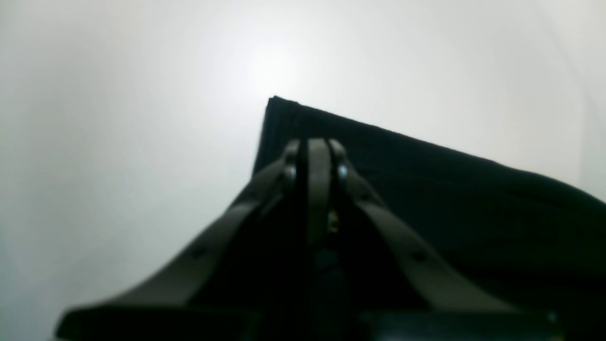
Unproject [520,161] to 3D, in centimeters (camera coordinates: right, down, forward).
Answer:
(17.2, -0.9, 20.7)

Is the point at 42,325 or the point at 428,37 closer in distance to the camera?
the point at 42,325

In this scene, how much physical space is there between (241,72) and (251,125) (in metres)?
0.04

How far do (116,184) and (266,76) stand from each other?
0.364 ft

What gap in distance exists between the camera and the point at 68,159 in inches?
5.57

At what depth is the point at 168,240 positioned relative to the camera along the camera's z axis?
147 millimetres

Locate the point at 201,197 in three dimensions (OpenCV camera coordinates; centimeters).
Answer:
(-6.4, 1.5, 15.4)

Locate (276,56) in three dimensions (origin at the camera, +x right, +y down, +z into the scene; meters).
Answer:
(-0.021, -0.079, 0.174)

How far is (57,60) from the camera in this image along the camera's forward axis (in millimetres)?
145

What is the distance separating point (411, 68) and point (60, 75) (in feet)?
0.75

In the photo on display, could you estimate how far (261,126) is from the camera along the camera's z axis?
0.546 feet

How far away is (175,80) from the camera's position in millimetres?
158

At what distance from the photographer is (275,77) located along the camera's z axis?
0.17m

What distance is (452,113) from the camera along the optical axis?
0.656 feet

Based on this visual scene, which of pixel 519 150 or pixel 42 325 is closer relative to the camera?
pixel 42 325

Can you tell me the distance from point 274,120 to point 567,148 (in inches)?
10.18

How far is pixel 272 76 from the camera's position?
0.17m

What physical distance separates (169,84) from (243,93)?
0.145 ft

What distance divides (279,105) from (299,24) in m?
0.06

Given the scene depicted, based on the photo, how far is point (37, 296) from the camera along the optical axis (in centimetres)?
13.1
